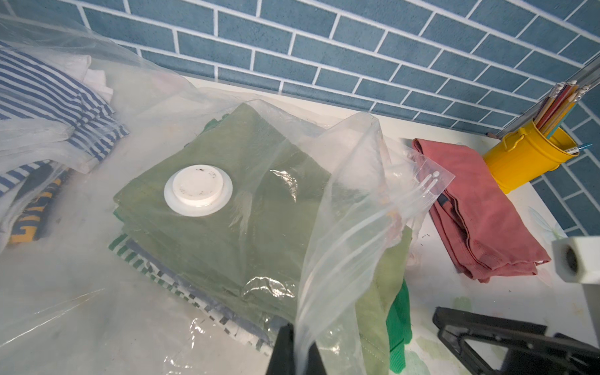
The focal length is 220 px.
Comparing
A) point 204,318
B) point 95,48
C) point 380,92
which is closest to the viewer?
point 204,318

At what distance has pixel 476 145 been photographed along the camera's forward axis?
561 millimetres

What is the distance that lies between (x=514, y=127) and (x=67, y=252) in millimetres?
915

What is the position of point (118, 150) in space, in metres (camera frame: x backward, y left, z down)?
(-0.270, 0.223, -0.042)

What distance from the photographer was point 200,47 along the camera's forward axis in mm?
373

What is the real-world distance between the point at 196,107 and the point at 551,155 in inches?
23.77

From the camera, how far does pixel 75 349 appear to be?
176 millimetres

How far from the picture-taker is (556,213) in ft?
1.77

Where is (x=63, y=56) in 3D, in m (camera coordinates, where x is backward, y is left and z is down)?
(-0.293, 0.318, -0.165)

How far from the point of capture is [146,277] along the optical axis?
0.706 ft

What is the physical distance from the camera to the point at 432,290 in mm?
308

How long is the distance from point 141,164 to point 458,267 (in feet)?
1.50

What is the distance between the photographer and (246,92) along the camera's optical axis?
0.40 metres

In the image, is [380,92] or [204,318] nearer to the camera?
[204,318]

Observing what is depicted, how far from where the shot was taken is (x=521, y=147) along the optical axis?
0.42 m

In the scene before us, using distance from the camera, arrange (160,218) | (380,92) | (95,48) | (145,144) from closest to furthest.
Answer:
(160,218) → (145,144) → (95,48) → (380,92)

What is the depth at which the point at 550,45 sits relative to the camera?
45.0 cm

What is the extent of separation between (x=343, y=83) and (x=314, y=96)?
0.209ft

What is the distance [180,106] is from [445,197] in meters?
0.44

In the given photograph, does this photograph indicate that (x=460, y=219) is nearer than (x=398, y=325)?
No

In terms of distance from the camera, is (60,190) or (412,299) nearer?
(60,190)

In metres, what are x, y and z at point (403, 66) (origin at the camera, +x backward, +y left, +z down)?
(-0.447, -0.201, -0.221)

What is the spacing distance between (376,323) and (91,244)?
10.95 inches
